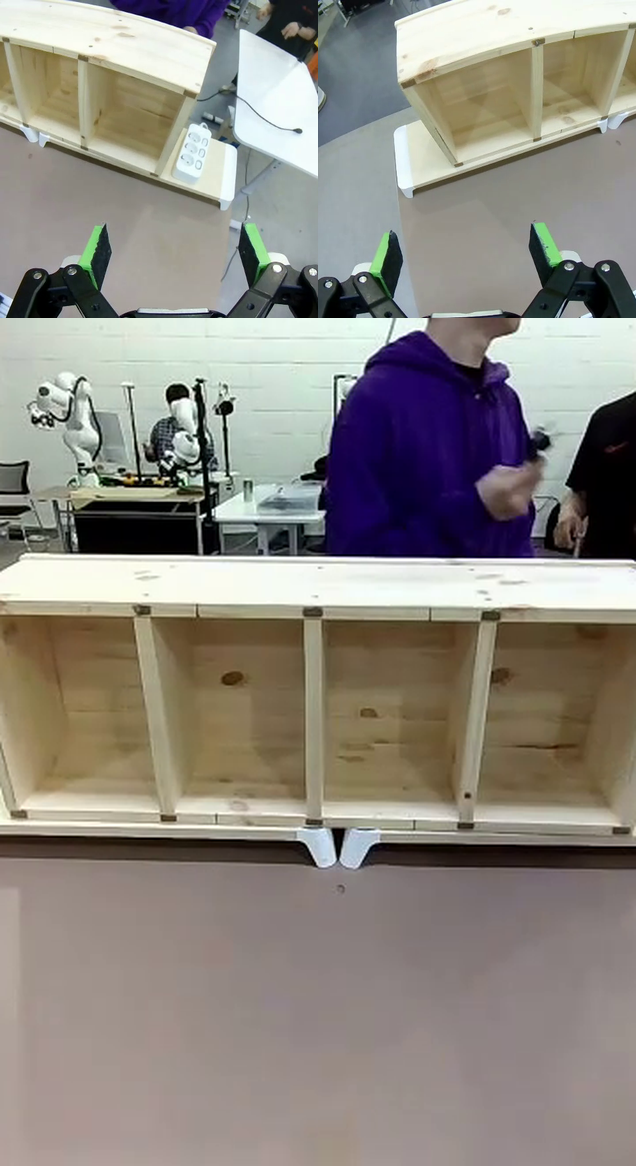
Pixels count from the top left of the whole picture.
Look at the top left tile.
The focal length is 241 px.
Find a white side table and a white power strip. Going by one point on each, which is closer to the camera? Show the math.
White side table: pixel (300, 152), depth ~ 94.9 cm
White power strip: pixel (194, 154), depth ~ 63.7 cm
Compare the depths: 63.7 < 94.9
Closer: white power strip
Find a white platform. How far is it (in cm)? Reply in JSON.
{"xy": [227, 171], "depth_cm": 68.3}
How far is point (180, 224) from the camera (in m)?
0.609
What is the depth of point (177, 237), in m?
0.587
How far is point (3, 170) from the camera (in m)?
0.548
